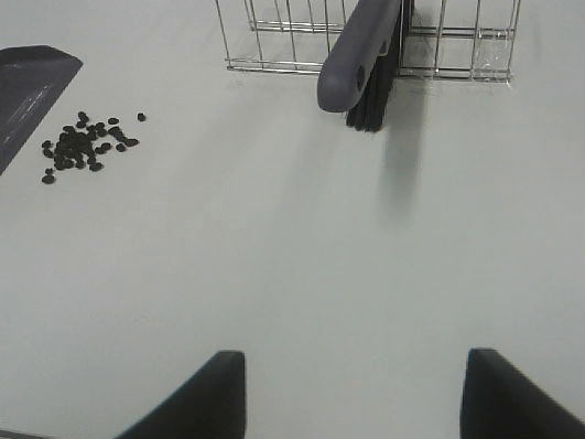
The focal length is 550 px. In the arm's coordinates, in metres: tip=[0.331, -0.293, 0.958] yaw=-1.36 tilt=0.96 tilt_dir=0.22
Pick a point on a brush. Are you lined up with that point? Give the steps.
Brush: pixel (358, 50)
Going straight down, the gripper lands: below the picture
Gap right in the picture: about 0.007 m
Gap up in the picture: about 0.275 m
Picture right, in the arm's axes = (cos(yaw), sin(yaw)) = (cos(-1.36), sin(-1.36)) = (0.209, -0.978)
Picture up, in the arm's axes = (-sin(yaw), cos(yaw)) = (0.978, 0.209)
Move = gap right * picture right + gap up * picture up = 0.007 * (0.209, -0.978) + 0.275 * (0.978, 0.209) = (0.270, 0.051) m
Target = tip + move = (0.331, -0.293) + (0.270, 0.051) = (0.601, -0.242) m
Length of the move = sqrt(0.270^2 + 0.051^2) = 0.275 m
Lined up (within 0.02 m)? 0.275 >= 0.02, so no
